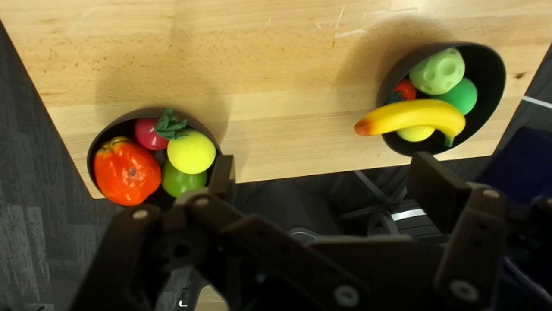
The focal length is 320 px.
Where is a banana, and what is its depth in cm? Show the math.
Pixel: (414, 116)
Edges: (368, 113), (464, 126)
Size in pixels = sqrt((464 - 368)**2 + (126 - 113)**2) = 97 px
Actual size ~ 13.5 cm
Depth = focal length * actual size / size in pixels = 320 * 13.5 / 97 = 44.5 cm
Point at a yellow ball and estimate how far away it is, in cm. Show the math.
Pixel: (415, 134)
Edges: (396, 133), (431, 133)
Size in pixels = 431 - 396 = 35 px
Actual size ~ 4.9 cm
Depth = focal length * actual size / size in pixels = 320 * 4.9 / 35 = 44.8 cm
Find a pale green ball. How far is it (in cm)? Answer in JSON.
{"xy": [437, 71], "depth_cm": 40.3}
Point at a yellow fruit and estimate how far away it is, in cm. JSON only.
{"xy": [192, 151], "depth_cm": 39.8}
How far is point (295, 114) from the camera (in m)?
0.45
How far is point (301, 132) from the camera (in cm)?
46.9
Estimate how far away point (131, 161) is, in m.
0.41
